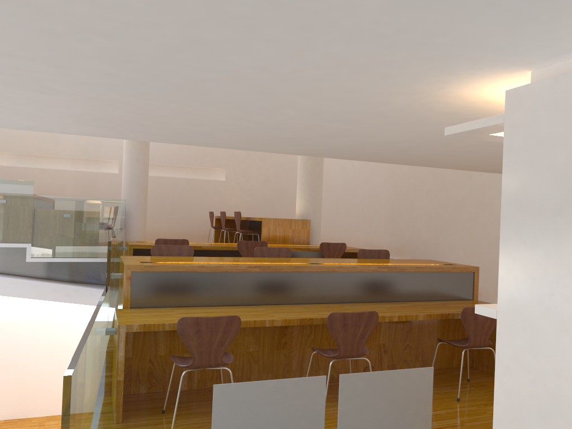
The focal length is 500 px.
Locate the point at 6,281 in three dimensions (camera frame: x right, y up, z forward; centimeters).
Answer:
(-334, -81, 593)

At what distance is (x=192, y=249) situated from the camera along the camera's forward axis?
4591 mm

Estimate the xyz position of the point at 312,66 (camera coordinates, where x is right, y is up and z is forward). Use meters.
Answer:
(0.04, 0.25, 0.83)

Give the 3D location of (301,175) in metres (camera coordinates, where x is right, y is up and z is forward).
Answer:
(0.25, 0.64, 8.03)

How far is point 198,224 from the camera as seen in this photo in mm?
10554

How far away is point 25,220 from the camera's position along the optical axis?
6039mm

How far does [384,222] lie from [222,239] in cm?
338

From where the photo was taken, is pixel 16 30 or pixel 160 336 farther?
pixel 160 336

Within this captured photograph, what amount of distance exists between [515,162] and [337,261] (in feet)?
12.7

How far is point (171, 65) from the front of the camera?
86cm

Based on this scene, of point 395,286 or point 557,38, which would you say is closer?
point 557,38

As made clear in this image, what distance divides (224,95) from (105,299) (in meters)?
2.40

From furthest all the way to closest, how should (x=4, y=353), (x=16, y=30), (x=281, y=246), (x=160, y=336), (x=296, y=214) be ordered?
(x=4, y=353) → (x=296, y=214) → (x=281, y=246) → (x=160, y=336) → (x=16, y=30)

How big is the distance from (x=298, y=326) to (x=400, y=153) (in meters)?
2.45

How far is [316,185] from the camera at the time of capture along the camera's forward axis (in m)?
7.99

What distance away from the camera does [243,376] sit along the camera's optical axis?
381 centimetres

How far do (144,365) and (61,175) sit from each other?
23.5 ft

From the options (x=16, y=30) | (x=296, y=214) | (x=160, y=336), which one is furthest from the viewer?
(x=296, y=214)

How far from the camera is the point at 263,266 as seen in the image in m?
3.91

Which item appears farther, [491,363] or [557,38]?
[491,363]

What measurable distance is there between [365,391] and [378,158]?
96cm

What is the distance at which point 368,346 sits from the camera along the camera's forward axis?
420 centimetres

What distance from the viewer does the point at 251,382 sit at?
187cm
